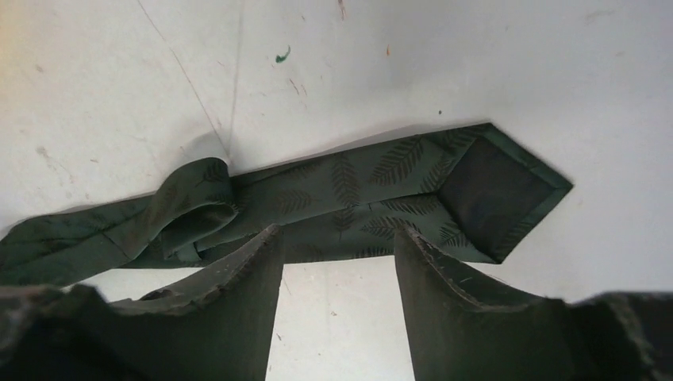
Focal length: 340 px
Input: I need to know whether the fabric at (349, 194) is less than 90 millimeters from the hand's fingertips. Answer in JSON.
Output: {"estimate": true}
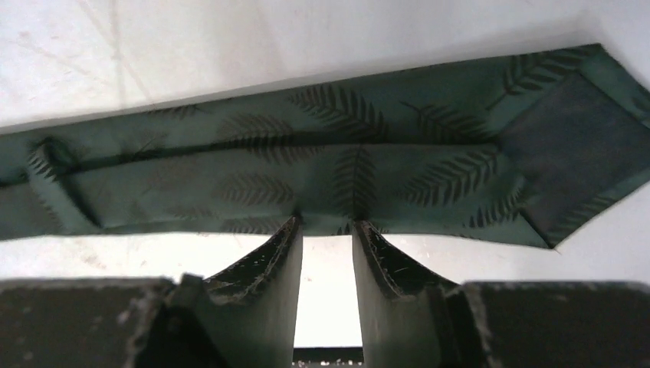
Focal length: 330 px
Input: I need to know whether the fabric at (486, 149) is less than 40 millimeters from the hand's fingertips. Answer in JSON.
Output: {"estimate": false}
